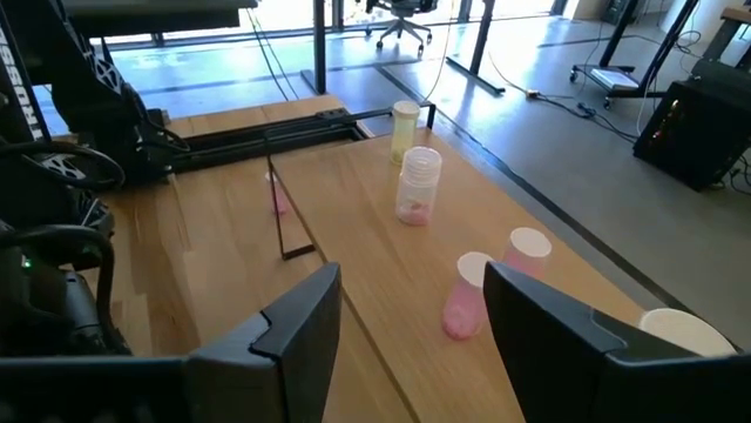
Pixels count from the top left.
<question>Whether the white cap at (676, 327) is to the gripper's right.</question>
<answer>Yes</answer>
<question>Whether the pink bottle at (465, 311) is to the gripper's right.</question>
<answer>Yes</answer>
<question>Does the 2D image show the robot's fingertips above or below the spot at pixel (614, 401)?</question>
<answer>The robot's fingertips appear above the spot at pixel (614, 401) in the 2D image.</answer>
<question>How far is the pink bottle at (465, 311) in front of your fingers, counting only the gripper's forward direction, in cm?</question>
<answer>It's 10.5 cm.</answer>
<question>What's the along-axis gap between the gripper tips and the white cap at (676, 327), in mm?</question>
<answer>68 mm along the approach axis.</answer>
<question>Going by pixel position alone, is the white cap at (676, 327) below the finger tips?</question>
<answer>Yes.</answer>
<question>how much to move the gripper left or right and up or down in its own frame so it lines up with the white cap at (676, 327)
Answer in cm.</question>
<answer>Shift 14.3 cm to the right and 7.0 cm down.</answer>
